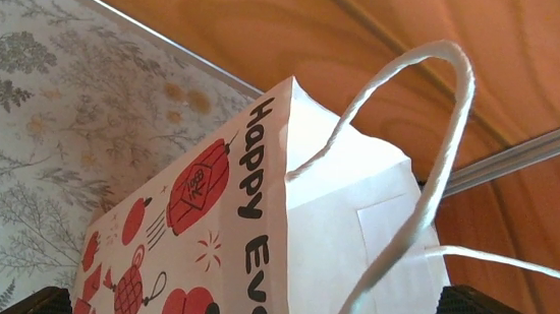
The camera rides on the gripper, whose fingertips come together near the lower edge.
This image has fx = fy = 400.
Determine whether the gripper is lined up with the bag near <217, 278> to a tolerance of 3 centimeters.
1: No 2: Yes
1
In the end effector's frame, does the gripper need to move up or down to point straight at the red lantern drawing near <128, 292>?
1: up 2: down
2
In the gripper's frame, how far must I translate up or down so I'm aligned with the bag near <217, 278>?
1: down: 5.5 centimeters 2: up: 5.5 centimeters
1
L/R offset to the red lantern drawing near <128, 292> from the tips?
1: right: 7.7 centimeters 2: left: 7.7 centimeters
2
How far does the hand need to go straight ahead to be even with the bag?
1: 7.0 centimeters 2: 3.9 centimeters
1
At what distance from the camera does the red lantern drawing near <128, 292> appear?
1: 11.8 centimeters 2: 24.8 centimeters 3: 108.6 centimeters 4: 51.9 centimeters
2
